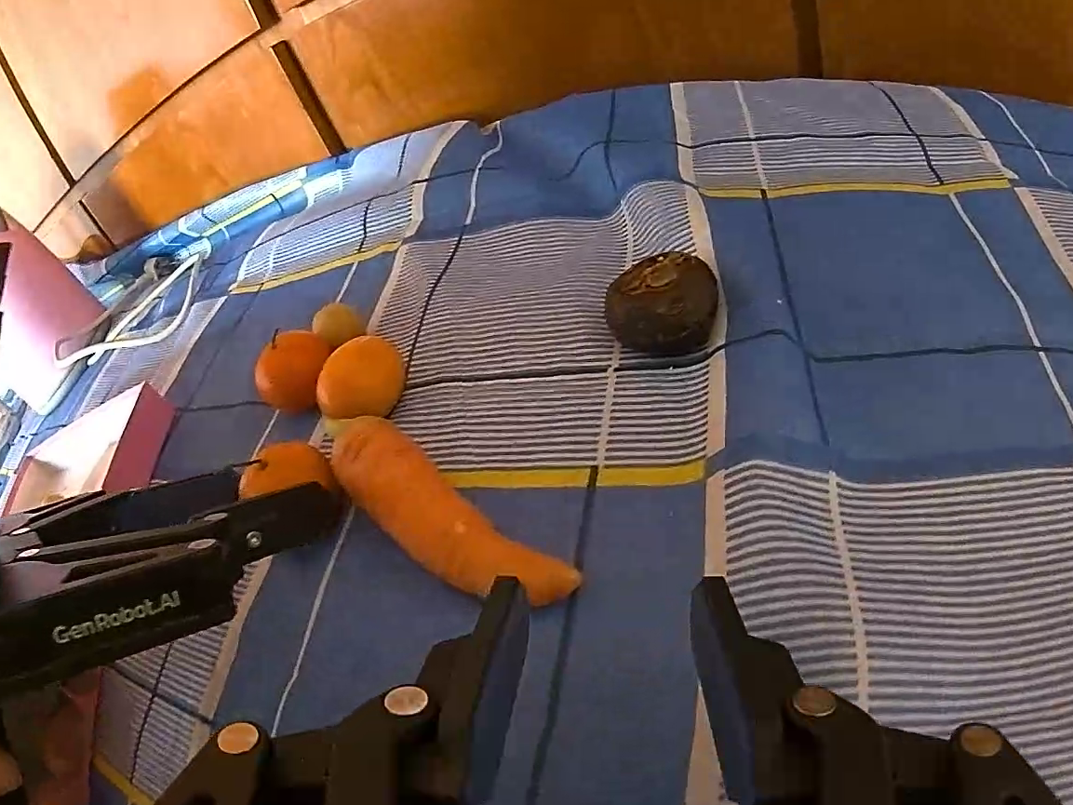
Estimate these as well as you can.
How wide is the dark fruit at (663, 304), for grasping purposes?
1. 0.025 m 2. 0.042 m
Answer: 2.
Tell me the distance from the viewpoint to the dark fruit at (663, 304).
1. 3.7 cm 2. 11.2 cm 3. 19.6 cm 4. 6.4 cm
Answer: 3.
